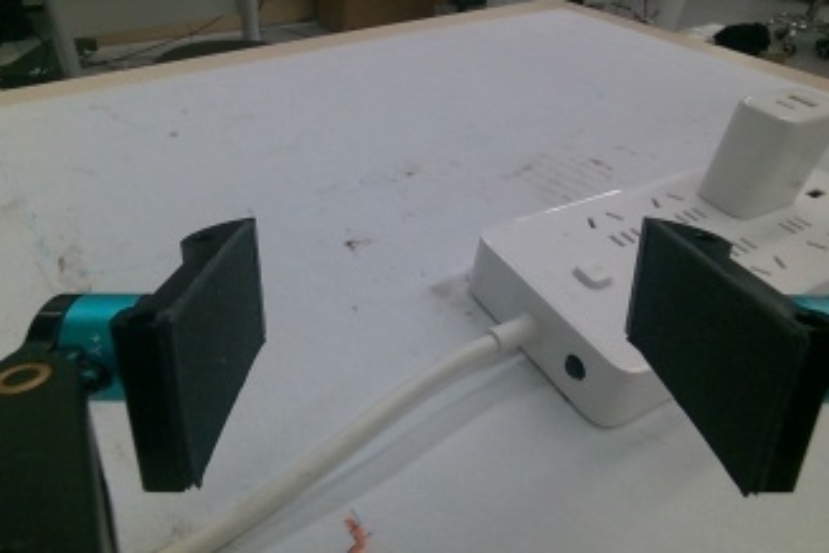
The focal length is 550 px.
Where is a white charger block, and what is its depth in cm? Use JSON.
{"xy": [787, 120], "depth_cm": 23.0}
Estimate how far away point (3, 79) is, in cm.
181.1
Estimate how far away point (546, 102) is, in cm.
42.3
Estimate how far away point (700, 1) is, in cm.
305.4
